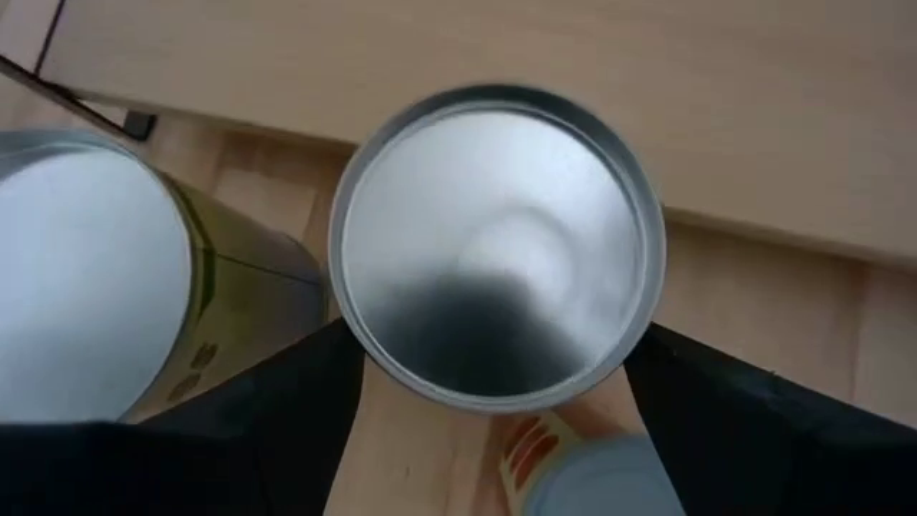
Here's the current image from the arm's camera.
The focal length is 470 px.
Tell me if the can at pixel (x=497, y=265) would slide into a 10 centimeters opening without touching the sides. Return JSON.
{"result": true}
